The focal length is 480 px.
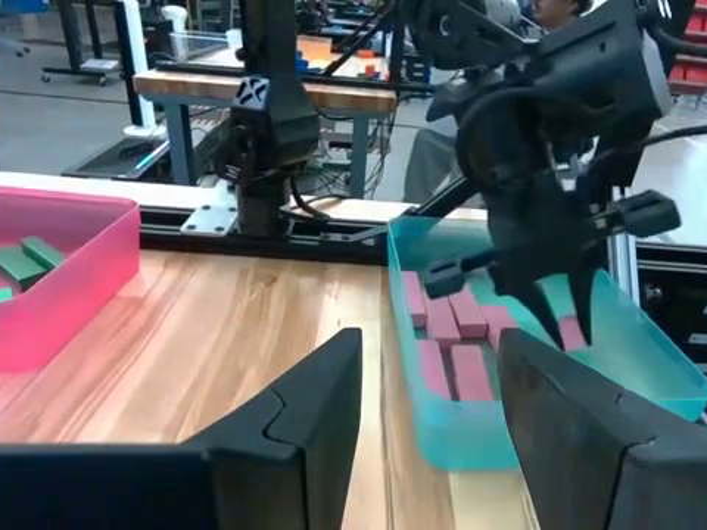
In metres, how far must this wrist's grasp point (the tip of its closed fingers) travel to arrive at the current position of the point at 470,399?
0.249

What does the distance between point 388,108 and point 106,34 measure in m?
5.094

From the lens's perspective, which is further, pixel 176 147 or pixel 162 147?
pixel 162 147

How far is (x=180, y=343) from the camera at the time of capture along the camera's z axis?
1.325ft

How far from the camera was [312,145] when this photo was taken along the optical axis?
1.606 ft

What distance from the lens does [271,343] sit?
40.9 centimetres

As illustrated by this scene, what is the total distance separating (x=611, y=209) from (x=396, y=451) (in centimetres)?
22.1

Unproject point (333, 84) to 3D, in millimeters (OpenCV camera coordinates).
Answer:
(-63, -588, 1568)

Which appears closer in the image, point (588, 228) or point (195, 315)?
point (588, 228)

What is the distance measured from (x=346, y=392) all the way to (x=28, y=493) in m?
0.051

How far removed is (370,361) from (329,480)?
0.326 meters

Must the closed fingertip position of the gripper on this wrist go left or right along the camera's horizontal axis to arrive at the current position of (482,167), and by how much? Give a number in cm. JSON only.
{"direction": "right", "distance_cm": 6.8}

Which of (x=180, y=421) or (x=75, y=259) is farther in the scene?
(x=75, y=259)

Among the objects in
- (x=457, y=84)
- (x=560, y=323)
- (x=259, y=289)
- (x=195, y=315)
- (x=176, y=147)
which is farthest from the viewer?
(x=176, y=147)

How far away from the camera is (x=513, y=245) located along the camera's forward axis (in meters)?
0.304

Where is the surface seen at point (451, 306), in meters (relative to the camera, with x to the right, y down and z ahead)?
(0.092, 0.039, 0.439)

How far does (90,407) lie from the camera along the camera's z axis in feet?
1.119

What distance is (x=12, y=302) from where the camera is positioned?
33.5 cm

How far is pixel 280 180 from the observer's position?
1.664 ft

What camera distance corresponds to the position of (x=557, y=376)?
7.8cm

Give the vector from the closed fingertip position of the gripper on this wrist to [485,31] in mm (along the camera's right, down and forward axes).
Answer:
(64, -166, 185)

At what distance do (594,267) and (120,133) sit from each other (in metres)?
4.007

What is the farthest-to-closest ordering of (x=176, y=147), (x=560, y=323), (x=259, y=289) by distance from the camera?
1. (x=176, y=147)
2. (x=259, y=289)
3. (x=560, y=323)

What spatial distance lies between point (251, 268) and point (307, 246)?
6.4 cm

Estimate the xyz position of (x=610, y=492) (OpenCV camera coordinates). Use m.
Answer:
(0.034, 0.030, 0.060)

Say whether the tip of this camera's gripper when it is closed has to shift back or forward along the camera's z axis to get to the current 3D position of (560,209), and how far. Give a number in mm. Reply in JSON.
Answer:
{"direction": "forward", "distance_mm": 181}

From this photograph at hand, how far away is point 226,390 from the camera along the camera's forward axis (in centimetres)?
36.0
